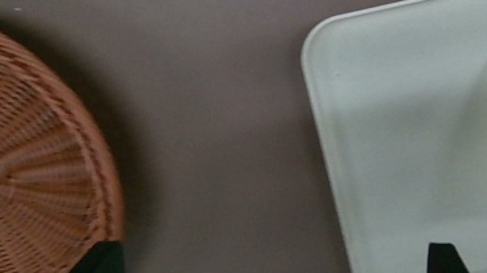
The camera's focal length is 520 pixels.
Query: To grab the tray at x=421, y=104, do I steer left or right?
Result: The side of the gripper that the tray at x=421, y=104 is on is the right.
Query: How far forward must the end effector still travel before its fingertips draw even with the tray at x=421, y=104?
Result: In the pointing direction, the distance still to close between the jaws and the tray at x=421, y=104 is 25.3cm.
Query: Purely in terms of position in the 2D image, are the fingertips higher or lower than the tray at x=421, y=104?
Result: In the 2D image, the fingertips appear lower than the tray at x=421, y=104.
